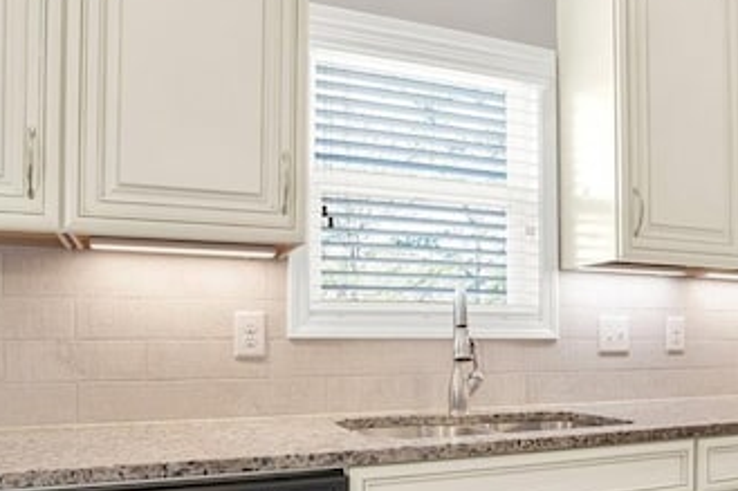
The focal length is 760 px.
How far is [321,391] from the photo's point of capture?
7.37ft

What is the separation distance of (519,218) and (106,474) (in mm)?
1602

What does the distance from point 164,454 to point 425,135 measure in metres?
1.35

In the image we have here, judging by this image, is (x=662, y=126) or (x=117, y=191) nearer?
(x=117, y=191)

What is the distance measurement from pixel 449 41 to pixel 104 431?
1.56 m

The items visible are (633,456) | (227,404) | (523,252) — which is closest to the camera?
(633,456)

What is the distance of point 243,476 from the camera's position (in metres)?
1.50

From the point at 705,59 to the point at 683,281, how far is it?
784 millimetres

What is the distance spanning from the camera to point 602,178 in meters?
2.37

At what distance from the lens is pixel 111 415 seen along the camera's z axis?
206 cm

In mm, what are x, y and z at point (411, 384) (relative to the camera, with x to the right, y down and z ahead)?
(136, 438, 2339)

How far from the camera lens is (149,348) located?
2.12 m

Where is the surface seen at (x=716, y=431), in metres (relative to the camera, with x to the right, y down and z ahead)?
(0.94, 0.50, 1.91)

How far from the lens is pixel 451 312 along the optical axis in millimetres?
2425

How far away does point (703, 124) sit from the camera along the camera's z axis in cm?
241

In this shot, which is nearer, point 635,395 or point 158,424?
point 158,424

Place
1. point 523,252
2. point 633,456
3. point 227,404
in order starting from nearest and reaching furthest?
point 633,456, point 227,404, point 523,252

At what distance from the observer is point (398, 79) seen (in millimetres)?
2472

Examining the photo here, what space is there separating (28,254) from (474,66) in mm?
1436

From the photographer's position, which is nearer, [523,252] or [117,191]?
[117,191]

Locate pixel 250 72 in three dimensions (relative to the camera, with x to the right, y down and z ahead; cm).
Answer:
(-28, -41, 192)

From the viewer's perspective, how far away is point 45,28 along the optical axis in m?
1.81

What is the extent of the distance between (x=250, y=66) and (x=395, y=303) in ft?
2.79
